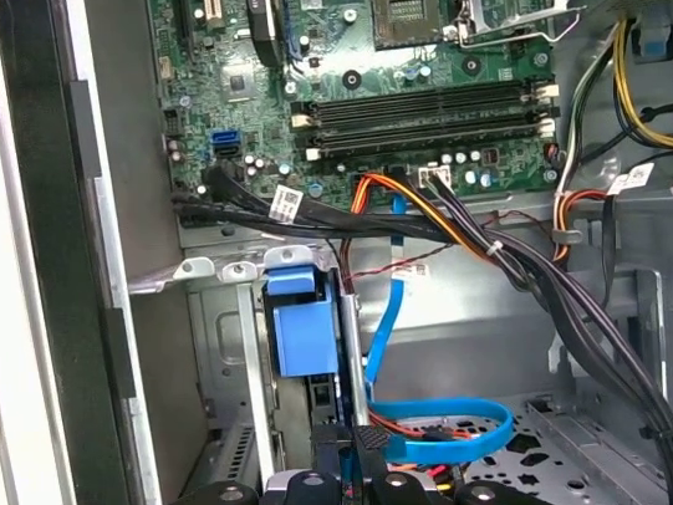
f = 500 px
<question>depth of point 561,469</question>
<answer>0.267 meters</answer>
<question>Identify the one closer to the camera: point 173,235 or point 617,484.</question>
<answer>Point 617,484</answer>
<question>What is the distance between the camera and point 153,372?</question>
<answer>0.238 meters</answer>
<question>How much distance separates the camera from point 519,136?</question>
<answer>0.314 meters</answer>
<question>What depth would a depth sensor at the camera report for point 217,443?</question>
<answer>0.311 meters</answer>
<question>Tell me the distance between point 377,246 and point 519,136.</question>
<answer>0.120 meters</answer>
